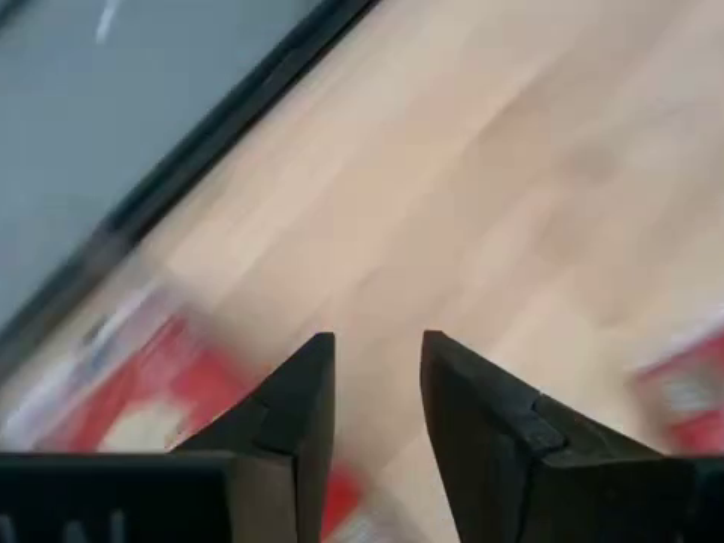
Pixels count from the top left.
1. How far is the spot at pixel (x=53, y=98) from where the picture was taken?
335 millimetres
2. How far does the camera sit from the spot at pixel (x=685, y=438)?
278 millimetres
3. distance from camera to the spot at pixel (x=18, y=186)?
317 millimetres
